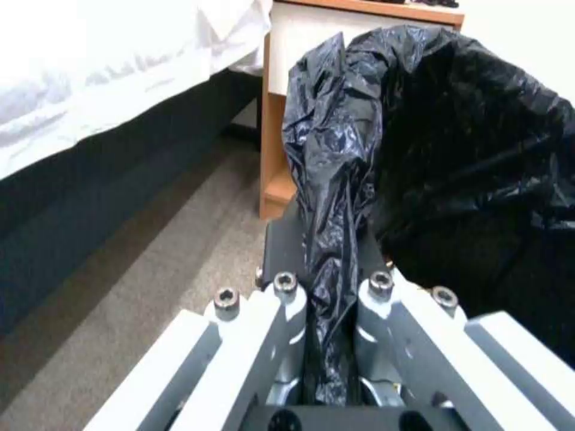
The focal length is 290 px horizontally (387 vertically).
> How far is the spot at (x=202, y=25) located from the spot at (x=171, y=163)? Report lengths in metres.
0.205 m
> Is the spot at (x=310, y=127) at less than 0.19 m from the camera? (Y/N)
Y
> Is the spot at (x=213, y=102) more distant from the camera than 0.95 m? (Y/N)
N
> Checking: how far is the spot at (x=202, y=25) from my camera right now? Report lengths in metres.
0.450 m
